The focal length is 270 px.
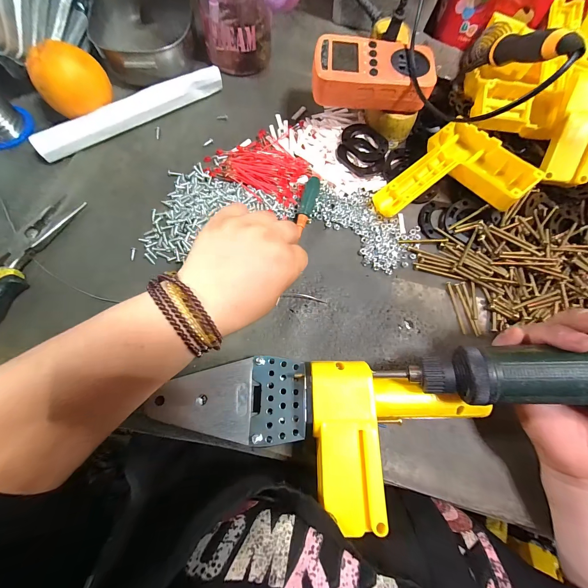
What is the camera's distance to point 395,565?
16.8 centimetres

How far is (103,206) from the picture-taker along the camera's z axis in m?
0.290

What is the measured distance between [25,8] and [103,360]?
40.2 centimetres

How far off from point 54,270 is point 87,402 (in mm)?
197

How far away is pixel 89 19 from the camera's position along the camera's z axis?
0.338m

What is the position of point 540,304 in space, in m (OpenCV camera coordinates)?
(0.252, 0.011, 0.273)

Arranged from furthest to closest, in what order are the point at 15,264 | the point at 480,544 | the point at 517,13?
the point at 517,13, the point at 15,264, the point at 480,544

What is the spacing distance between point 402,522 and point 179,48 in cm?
54.5

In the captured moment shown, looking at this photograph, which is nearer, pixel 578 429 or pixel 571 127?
pixel 578 429

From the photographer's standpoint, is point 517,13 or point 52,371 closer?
point 52,371

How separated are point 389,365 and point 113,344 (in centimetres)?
22.3

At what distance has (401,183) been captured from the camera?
303 mm

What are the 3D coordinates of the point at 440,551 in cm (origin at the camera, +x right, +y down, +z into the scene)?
(9.7, 17.1, 17.8)

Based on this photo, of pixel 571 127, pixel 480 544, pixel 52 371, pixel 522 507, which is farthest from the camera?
pixel 571 127

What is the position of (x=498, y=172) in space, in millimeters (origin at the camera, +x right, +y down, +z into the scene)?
(234, -139, 306)

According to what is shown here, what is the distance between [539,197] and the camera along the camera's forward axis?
1.016 ft

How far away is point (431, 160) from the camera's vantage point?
30.9 cm

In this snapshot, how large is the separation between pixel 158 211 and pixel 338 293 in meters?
0.216

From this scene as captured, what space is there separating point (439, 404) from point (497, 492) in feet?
0.355

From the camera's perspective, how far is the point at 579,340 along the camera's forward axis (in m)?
0.168

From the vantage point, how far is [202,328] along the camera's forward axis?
0.587 ft

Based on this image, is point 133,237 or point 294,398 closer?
point 294,398

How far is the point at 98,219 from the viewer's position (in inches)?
11.29
